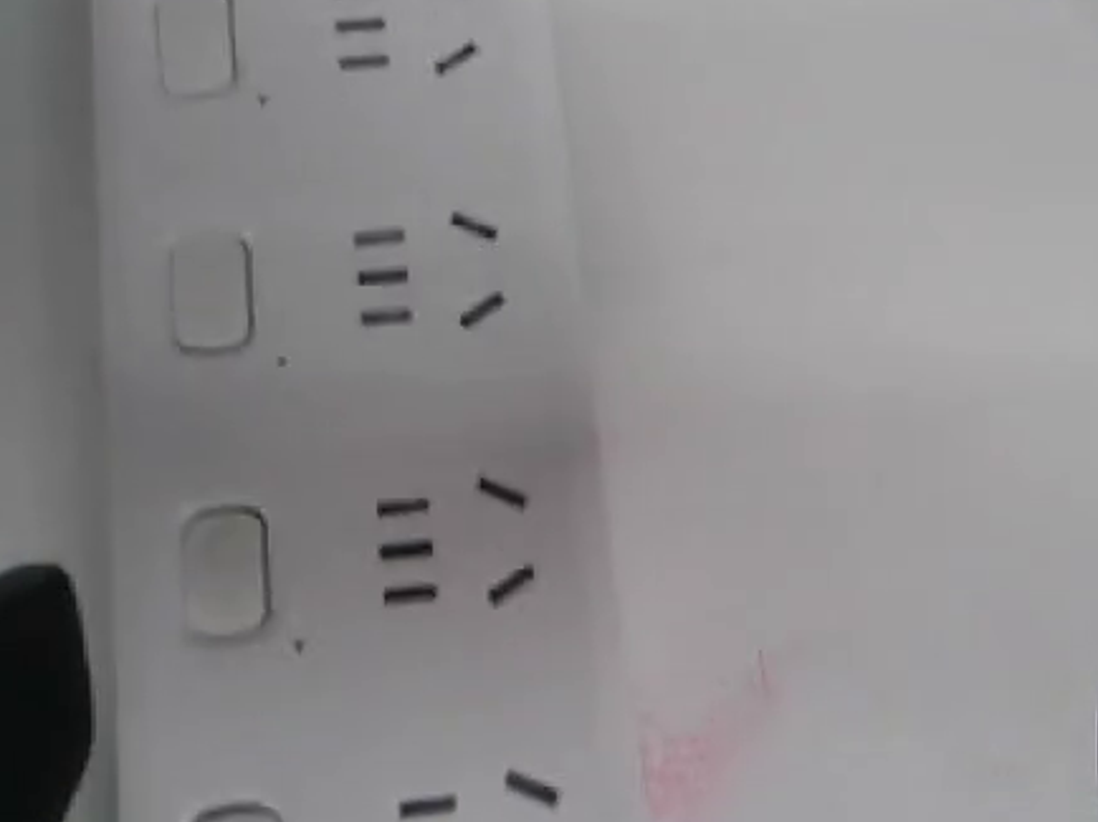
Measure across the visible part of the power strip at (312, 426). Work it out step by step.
Real span ≈ 7.1 cm
Endpoints: (113, 433), (591, 417)
Span in pixels = √((591 - 113)² + (433 - 417)²) = 478 px
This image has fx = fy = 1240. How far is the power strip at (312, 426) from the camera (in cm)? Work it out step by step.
Depth = focal length · real span / span in pixels = 1240 · 7.1 / 478 = 18.4 cm
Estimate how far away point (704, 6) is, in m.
0.24
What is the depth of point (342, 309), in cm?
18.9
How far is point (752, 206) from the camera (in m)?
0.23
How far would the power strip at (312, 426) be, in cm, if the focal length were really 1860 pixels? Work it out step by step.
Depth = focal length · real span / span in pixels = 1860 · 7.1 / 478 = 27.6 cm
